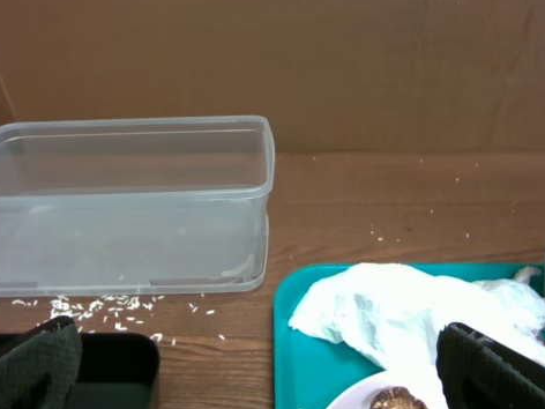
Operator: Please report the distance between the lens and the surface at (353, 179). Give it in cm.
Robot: 52.7
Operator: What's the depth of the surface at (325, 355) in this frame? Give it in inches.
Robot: 10.9
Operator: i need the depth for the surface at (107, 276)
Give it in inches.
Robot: 13.1
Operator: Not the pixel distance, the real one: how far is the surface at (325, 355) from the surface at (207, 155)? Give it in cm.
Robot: 26.6
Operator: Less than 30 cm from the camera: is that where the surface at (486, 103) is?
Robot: No
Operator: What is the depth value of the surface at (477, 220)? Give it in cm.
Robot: 43.6
